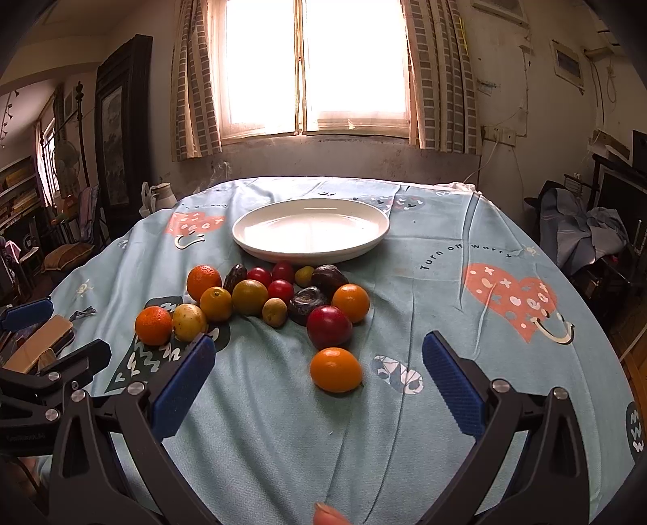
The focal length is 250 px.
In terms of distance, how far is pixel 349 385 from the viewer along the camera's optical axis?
16.8 centimetres

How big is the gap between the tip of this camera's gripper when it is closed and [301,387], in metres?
0.08

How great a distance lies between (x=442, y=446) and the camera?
12.3 centimetres

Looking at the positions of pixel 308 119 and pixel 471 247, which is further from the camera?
pixel 308 119

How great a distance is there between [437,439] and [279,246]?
332 mm

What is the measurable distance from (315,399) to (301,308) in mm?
95

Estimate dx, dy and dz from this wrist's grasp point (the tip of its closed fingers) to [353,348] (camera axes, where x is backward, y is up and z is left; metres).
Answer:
(-0.084, -0.040, -0.028)

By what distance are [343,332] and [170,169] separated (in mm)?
1718

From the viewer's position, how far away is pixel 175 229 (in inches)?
18.07

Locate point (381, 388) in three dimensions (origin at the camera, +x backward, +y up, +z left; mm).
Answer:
(-174, -98, -48)

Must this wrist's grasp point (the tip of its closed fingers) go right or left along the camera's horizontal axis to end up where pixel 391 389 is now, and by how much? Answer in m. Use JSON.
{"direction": "right", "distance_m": 0.055}

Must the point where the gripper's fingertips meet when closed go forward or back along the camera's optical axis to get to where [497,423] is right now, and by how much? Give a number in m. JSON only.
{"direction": "back", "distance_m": 0.084}

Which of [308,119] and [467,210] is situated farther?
[308,119]

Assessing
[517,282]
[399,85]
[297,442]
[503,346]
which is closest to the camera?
[297,442]

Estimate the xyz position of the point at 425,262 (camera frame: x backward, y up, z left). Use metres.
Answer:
(-0.323, 0.002, -0.145)

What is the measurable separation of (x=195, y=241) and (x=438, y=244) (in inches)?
16.42

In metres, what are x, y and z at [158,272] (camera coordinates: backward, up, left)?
(-0.328, -0.014, 0.251)

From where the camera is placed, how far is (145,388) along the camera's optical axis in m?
0.06

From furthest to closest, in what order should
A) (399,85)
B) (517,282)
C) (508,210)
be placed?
(508,210)
(399,85)
(517,282)

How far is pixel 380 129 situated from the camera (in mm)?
1042

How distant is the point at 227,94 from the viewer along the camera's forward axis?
46.48 inches

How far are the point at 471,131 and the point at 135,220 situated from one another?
2.01 m

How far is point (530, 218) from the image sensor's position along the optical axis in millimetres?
994

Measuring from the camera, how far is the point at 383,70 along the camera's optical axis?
0.91 m

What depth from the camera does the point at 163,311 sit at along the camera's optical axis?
8.90 inches

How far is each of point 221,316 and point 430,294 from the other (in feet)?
0.76

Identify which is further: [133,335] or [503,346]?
[133,335]
